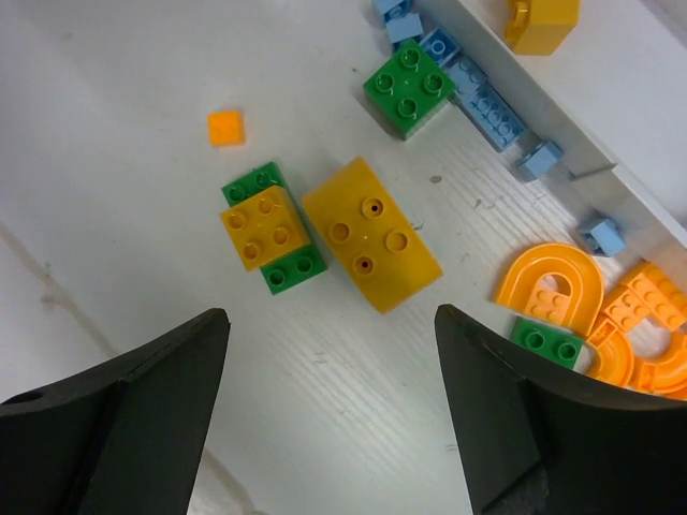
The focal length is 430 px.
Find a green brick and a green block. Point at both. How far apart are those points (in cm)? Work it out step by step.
Green brick: pixel (304, 263), depth ≈ 21.8 cm
Green block: pixel (409, 88), depth ≈ 19.6 cm
Gap in the image plane ≈ 9.6 cm
Depth gap = 21.8 − 19.6 = 2.2 cm
Distance = √(gap in the image plane² + depth gap²) = √(9.6² + 2.2²) = 9.8 cm
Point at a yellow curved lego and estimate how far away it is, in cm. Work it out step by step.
Location: (573, 306)
Edge pixels: (511, 266), (602, 300)
Apparent span = √((602 − 511)² + (300 − 266)²) = 97 px
Actual span ≈ 4.6 cm
Depth = focal length × actual span ÷ apparent span = 430 × 4.6 ÷ 97 = 20.4 cm
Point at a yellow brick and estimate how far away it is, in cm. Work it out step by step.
Location: (356, 217)
Edge pixels: (329, 180), (411, 294)
Apparent span = √((411 − 329)² + (294 − 180)²) = 140 px
Actual span ≈ 5.8 cm
Depth = focal length × actual span ÷ apparent span = 430 × 5.8 ÷ 140 = 17.8 cm
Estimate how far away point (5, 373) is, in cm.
25.1
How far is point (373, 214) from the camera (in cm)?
16.7
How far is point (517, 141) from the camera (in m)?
0.211
